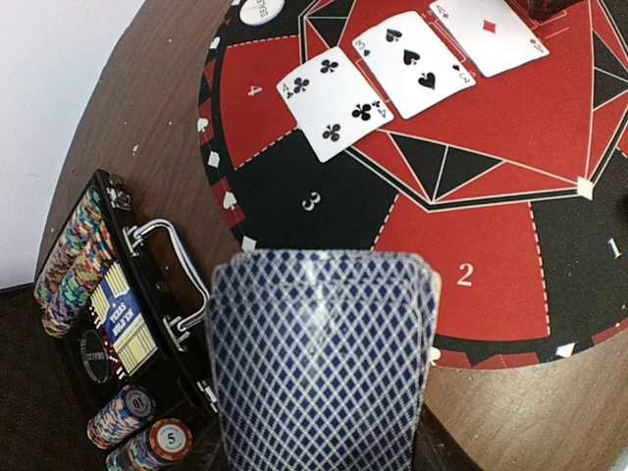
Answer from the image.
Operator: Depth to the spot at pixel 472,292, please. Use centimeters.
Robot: 19.3 cm
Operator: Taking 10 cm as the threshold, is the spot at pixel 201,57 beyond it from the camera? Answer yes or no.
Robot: yes
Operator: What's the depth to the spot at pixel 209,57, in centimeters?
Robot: 28.0 cm
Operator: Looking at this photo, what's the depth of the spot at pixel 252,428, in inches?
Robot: 2.6 in
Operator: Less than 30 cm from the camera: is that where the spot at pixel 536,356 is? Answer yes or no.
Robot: yes
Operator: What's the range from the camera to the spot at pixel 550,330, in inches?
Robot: 6.8 in
